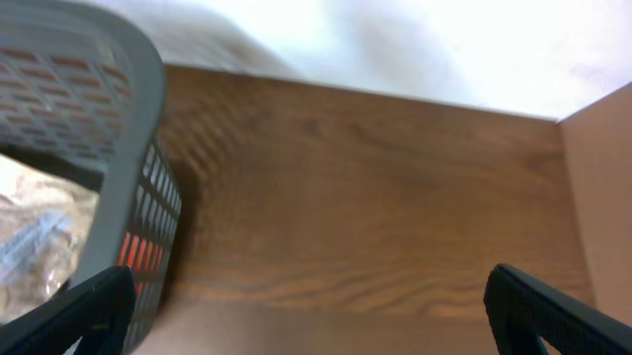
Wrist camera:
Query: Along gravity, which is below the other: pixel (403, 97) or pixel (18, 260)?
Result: pixel (403, 97)
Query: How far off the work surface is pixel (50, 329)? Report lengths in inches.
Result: 15.1
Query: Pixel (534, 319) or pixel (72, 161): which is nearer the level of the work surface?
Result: pixel (72, 161)
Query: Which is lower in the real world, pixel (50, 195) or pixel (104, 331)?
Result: pixel (50, 195)
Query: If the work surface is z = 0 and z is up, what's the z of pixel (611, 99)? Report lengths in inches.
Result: 3.5
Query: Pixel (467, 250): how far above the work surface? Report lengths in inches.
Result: 0.0
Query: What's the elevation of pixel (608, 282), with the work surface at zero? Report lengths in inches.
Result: 0.7
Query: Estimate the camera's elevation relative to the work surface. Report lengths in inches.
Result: 18.1
